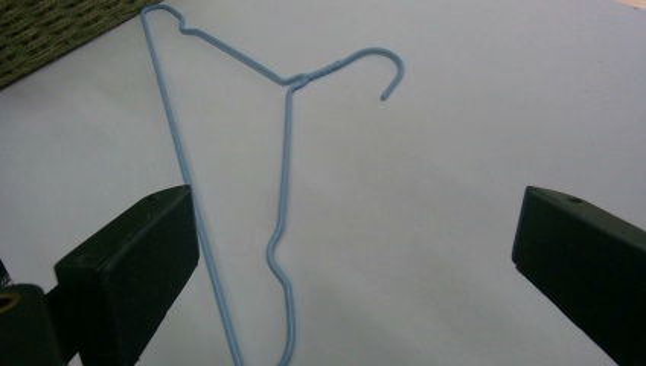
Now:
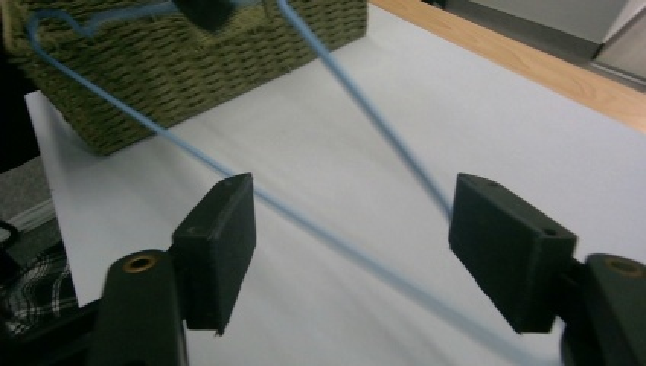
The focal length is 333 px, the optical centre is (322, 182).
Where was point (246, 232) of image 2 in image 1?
on the gripper
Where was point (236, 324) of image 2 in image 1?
hidden
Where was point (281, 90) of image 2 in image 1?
[187, 0]
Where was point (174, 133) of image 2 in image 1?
[73, 58]
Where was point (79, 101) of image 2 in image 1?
out of view
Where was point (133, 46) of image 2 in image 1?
out of view
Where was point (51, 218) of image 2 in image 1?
out of view
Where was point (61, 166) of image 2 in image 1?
out of view
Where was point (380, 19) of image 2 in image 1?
out of view
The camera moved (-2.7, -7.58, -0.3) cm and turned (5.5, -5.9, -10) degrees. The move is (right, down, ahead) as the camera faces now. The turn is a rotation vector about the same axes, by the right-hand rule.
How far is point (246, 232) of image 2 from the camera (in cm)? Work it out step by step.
Same point in image 1: it moves with the camera, so can't triangulate
Estimated depth ≈ 9.2 cm
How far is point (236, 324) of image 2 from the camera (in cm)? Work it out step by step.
Same point in image 1: hidden, so can't triangulate
Estimated depth ≈ 24.4 cm
